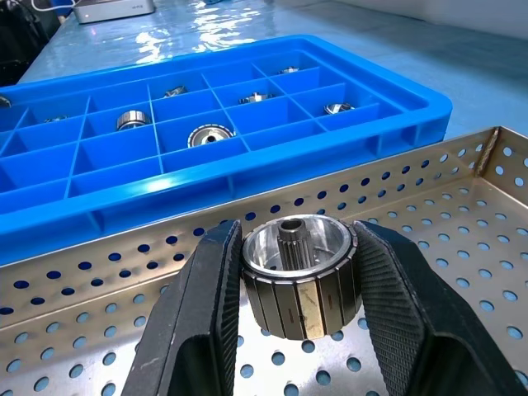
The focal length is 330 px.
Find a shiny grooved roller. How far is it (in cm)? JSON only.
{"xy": [299, 275], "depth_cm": 7.7}
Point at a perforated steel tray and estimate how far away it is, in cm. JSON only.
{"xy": [462, 247], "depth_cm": 18.5}
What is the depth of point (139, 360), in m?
0.053
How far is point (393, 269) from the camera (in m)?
0.068
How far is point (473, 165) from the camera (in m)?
0.232
